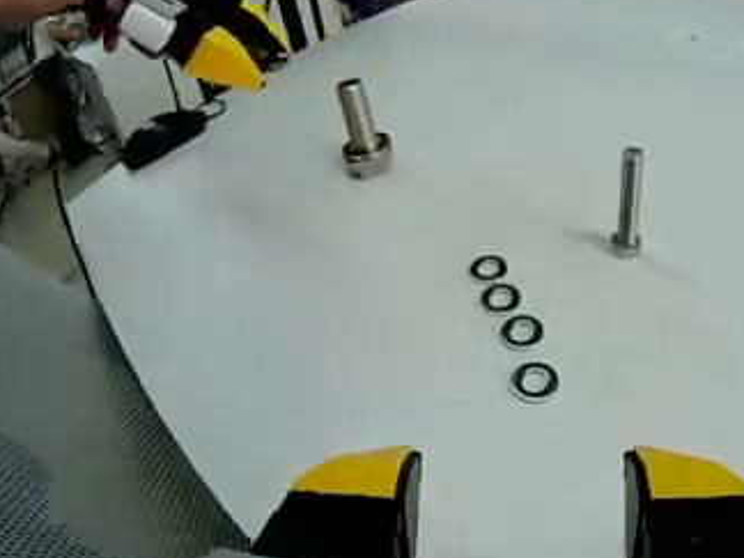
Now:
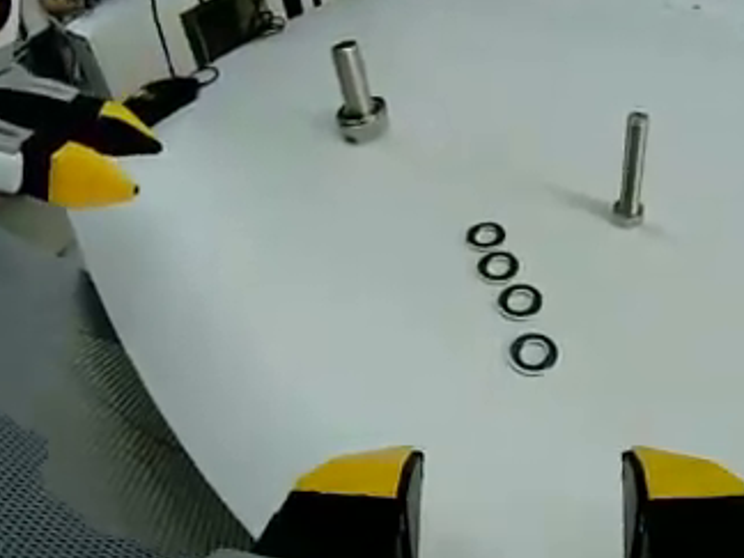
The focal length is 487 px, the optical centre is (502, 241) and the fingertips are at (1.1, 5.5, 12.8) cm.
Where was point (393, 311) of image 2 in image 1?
[398, 341]
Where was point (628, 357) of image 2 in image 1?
[626, 382]
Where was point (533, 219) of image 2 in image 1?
[535, 251]
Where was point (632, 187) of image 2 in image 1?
[629, 219]
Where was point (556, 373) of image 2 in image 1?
[557, 399]
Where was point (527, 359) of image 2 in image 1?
[529, 387]
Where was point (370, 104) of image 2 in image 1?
[375, 140]
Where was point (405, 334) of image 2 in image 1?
[410, 363]
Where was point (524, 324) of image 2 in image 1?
[526, 354]
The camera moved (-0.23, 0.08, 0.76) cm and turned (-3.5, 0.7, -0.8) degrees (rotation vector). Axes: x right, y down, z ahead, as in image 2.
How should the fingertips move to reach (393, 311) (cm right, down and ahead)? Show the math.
Match in image 1: (398, 341)
Lens distortion: small
Corrected for the turn = (398, 341) rotated by (3.5, -0.7, 0.8) degrees = (392, 309)
Disparity in y = 309 - 311 = -2 px, too small to triangulate
Estimated depth: about 21.6 cm
Right of the camera: about -5.0 cm
Down from the camera: about 3.2 cm
From the fingertips = (right, down, depth) - fingertips = (-5.0, 3.2, 21.6) - (1.1, 5.5, 12.8) = (-6.1, -2.3, 8.8) cm
Between the fingers? no
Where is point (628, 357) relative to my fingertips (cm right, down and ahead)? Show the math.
Match in image 1: (626, 382)
Lens distortion: too large to triangulate
Estimated depth: about 18.8 cm
Right of the camera: about 5.1 cm
Down from the camera: about 4.7 cm
From the fingertips = (right, down, depth) - fingertips = (5.1, 4.7, 18.8) - (1.1, 5.5, 12.8) = (4.0, -0.8, 6.0) cm
Between the fingers? no
